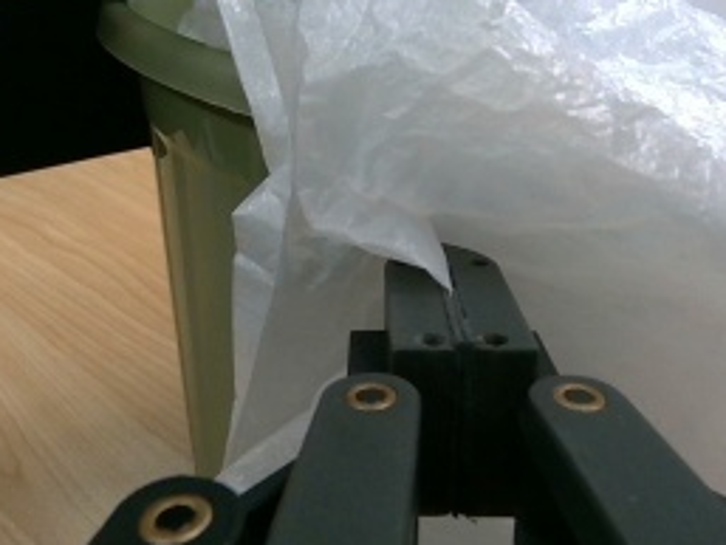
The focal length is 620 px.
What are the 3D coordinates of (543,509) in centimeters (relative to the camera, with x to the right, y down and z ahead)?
(2.1, 2.7, 7.0)

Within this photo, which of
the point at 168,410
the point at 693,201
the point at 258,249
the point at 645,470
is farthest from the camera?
the point at 168,410

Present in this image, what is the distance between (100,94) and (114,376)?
107.3 centimetres

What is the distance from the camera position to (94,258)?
422mm

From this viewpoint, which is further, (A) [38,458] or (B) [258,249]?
(A) [38,458]

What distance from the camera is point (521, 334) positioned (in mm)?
80

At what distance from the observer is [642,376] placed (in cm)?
11.4

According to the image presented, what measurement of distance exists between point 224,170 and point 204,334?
64mm

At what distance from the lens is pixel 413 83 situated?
98mm

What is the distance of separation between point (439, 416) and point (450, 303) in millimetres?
19

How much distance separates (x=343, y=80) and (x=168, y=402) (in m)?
0.253

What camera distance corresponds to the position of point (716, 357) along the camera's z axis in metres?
0.109

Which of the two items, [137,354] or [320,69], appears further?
[137,354]

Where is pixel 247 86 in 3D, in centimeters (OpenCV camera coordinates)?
(-2.1, -3.4, 11.1)

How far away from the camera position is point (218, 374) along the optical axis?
0.666 feet

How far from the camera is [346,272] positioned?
11.7 cm

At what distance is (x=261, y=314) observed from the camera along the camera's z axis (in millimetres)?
124

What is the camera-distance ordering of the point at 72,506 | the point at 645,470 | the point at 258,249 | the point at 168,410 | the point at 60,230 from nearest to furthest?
1. the point at 645,470
2. the point at 258,249
3. the point at 72,506
4. the point at 168,410
5. the point at 60,230

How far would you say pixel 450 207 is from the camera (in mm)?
105

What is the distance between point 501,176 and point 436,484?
4.9 centimetres

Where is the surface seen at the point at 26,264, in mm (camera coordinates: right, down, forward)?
(-218, -6, 405)

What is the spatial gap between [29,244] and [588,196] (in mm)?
423
